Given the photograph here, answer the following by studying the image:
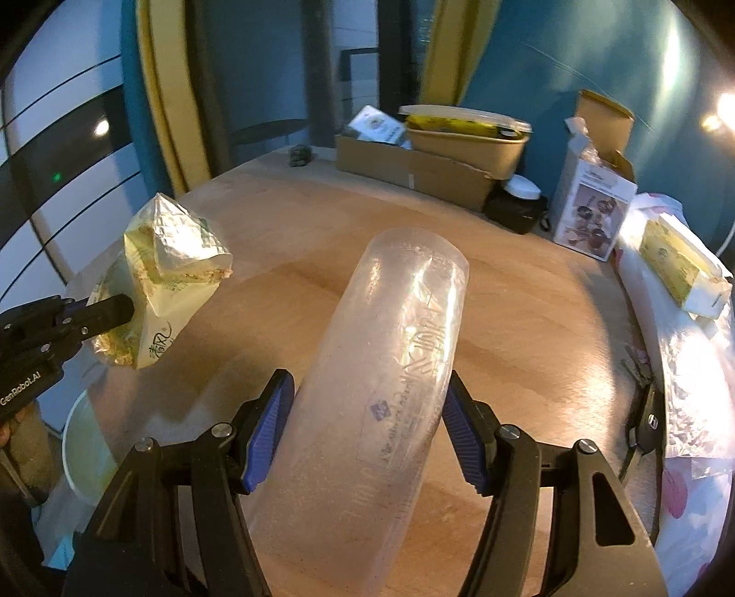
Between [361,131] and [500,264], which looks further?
[361,131]

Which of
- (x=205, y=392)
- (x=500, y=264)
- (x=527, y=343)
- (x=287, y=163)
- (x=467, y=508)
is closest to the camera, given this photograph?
(x=467, y=508)

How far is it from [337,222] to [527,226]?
0.242 meters

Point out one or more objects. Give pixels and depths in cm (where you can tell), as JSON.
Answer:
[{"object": "clear plastic cup", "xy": [391, 367]}, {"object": "bin", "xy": [87, 450]}, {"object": "full tissue pack", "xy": [679, 266]}, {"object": "opened white carton", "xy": [592, 202], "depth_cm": 24.7}, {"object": "flat cardboard box", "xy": [413, 169], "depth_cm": 36.2}, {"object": "lidded brown food tub", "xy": [464, 137], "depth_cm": 28.6}]

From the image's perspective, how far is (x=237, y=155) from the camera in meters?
0.669

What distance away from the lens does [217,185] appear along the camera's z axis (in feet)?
1.462

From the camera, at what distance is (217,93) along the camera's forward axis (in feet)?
1.620

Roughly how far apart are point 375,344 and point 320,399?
0.090 feet

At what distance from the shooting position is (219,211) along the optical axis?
36.8 centimetres

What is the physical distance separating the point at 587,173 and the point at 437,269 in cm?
29.0

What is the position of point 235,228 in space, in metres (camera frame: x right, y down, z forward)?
(-0.169, -0.101, 0.330)

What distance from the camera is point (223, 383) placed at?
185 millimetres

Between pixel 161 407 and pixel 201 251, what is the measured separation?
13.6cm

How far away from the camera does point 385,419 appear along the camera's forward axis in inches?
3.39

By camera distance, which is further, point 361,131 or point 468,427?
point 361,131

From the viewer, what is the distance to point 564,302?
0.236 meters

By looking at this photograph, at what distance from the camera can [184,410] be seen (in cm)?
16.8

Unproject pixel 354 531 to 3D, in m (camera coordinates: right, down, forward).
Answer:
(-0.003, 0.068, 0.065)
